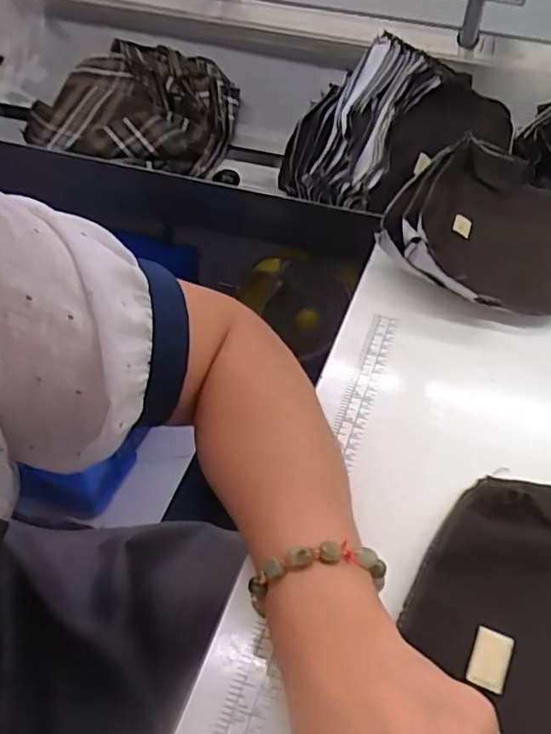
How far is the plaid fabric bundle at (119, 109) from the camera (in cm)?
81.4
